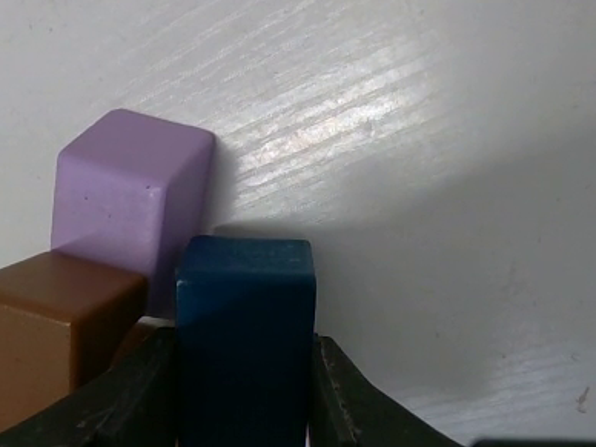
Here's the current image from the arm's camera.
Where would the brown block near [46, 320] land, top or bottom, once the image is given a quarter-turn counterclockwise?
bottom
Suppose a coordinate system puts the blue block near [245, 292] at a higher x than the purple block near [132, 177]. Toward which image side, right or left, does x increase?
right
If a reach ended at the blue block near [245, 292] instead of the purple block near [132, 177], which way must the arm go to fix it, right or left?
left
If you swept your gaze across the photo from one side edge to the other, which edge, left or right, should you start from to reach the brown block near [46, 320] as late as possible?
right
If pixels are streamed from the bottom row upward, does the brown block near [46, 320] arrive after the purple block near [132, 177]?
no
